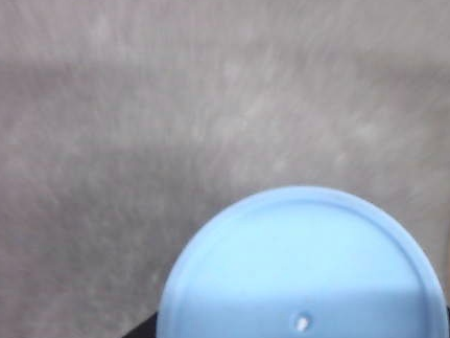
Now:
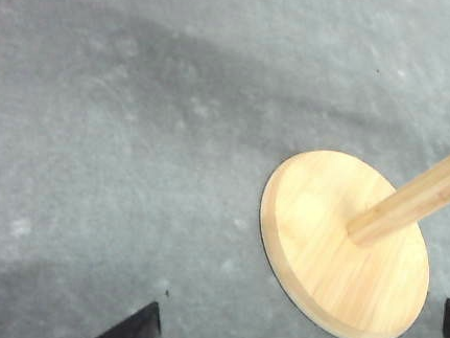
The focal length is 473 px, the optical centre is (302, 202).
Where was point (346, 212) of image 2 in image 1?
out of view
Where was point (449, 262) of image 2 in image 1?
out of view
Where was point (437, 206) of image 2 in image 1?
out of view
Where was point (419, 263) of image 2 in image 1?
out of view
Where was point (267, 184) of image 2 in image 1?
out of view
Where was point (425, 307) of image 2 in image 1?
out of view
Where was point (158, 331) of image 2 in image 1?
on the gripper
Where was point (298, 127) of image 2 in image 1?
out of view
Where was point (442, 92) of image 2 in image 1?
out of view
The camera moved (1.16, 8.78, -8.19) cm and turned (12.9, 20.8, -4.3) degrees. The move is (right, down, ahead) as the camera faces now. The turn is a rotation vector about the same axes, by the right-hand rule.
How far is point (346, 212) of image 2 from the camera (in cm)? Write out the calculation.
Same point in image 1: out of view, so can't triangulate
Depth by eye ≈ 36.4 cm
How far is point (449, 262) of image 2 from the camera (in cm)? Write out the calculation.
Same point in image 1: out of view, so can't triangulate
Depth by eye ≈ 42.9 cm
